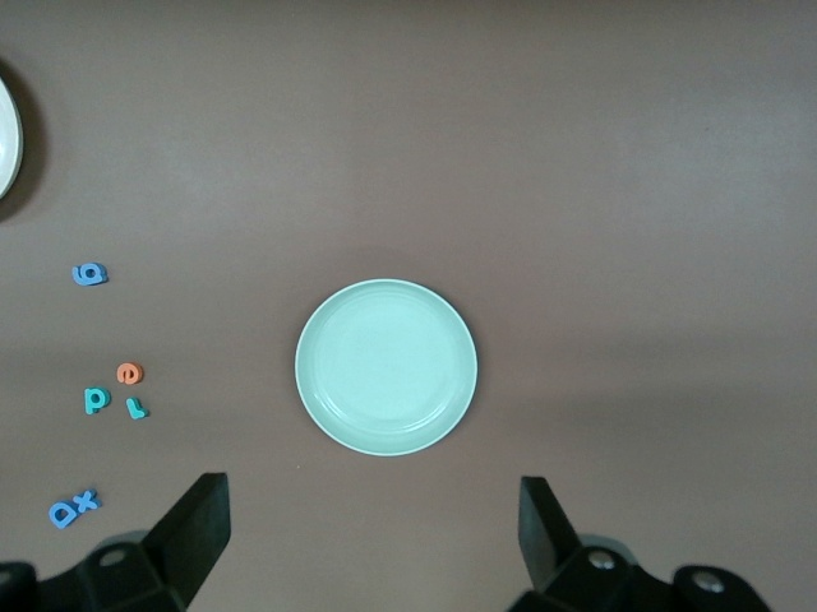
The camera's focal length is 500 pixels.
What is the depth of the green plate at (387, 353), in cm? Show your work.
True size ≈ 19.9 cm
Edges: (295, 367), (476, 367)
Size in pixels = 476 - 295 = 181 px
Depth = focal length · true size / size in pixels = 500 · 19.9 / 181 = 55.0 cm
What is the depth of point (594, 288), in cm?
54.3
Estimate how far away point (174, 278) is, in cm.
55.9
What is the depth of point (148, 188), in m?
0.55
